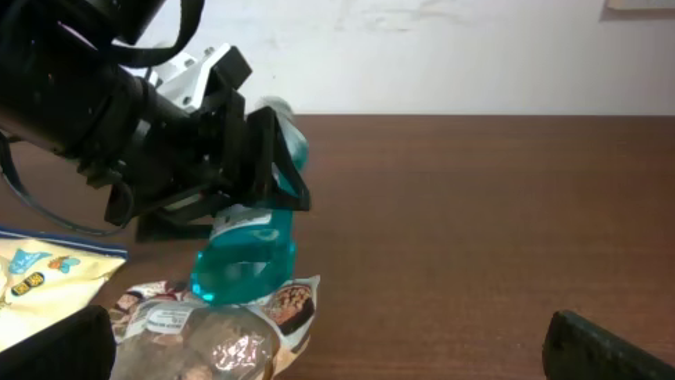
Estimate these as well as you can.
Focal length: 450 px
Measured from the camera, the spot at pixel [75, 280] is 0.312 m away.
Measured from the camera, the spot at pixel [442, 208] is 0.436 m away.
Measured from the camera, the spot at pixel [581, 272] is 0.361 m away.
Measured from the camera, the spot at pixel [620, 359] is 0.074 m away.
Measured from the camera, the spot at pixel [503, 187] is 0.468 m away.
